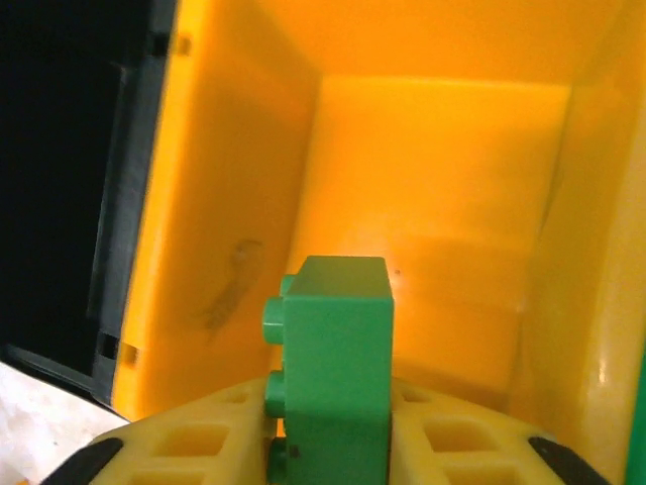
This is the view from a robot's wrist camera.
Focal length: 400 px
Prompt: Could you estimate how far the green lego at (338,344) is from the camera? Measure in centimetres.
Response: around 6.9 cm

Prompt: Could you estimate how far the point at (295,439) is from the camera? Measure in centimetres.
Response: around 7.3 cm

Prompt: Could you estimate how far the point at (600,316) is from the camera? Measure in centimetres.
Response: around 8.0 cm

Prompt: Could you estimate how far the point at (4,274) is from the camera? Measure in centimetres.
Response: around 18.4 cm

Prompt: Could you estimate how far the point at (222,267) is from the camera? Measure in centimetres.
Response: around 13.2 cm

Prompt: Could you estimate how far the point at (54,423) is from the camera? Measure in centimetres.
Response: around 24.0 cm

